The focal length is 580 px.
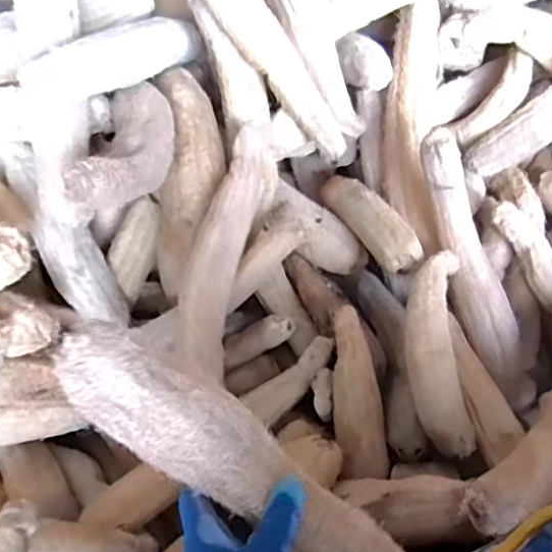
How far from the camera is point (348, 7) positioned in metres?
0.902

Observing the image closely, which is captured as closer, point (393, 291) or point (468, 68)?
point (393, 291)

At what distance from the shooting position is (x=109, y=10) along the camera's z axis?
0.955 meters

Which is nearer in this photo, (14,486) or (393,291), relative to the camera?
(14,486)

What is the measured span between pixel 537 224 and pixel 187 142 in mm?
554

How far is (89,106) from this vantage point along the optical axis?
84.6 centimetres

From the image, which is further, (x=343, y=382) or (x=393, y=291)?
(x=393, y=291)

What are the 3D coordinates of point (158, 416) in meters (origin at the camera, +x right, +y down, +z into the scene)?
(-0.067, 0.086, 0.356)

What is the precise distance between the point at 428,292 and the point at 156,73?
491 mm

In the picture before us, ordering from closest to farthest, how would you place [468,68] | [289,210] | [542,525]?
1. [542,525]
2. [289,210]
3. [468,68]

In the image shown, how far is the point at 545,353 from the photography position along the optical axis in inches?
36.34

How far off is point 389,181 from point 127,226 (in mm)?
418

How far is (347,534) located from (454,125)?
2.817ft

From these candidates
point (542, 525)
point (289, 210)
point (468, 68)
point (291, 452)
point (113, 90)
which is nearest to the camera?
point (542, 525)

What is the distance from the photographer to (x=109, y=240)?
1.017m

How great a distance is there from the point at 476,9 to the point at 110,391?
84.8 centimetres

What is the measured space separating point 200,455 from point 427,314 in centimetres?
46.6

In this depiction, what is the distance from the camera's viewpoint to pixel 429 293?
0.759 m

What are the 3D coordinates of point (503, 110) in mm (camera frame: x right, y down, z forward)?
(401, -282, 1008)

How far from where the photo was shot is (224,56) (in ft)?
2.995

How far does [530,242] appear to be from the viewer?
0.872 m

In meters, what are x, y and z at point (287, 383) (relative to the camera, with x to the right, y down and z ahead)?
(0.023, 0.164, 0.865)

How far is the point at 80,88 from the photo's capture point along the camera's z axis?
0.812 metres
